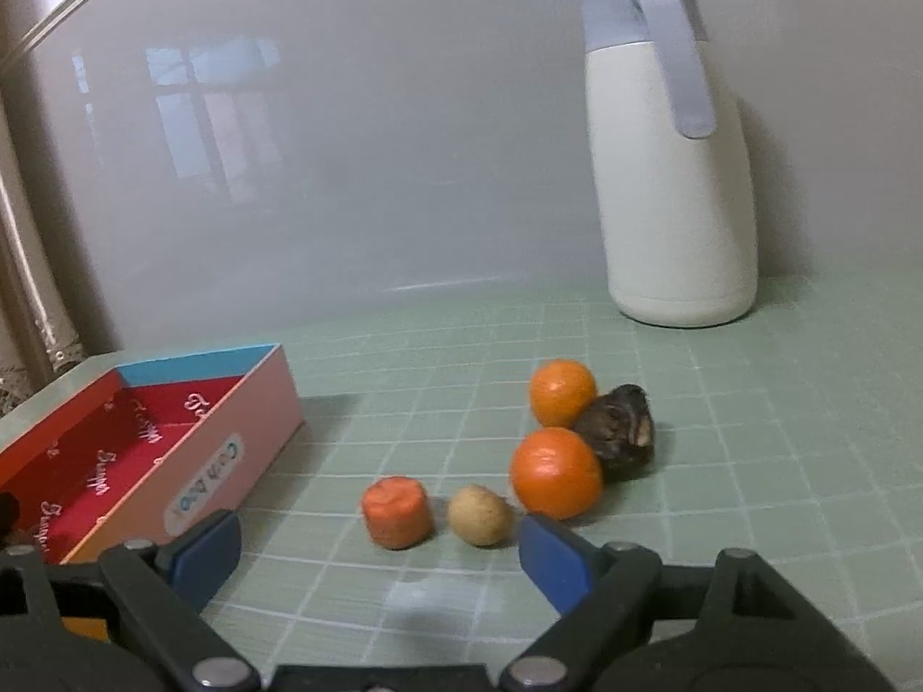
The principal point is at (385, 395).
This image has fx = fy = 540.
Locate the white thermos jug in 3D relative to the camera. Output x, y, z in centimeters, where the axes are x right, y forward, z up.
(19.1, 29.6, 16.1)
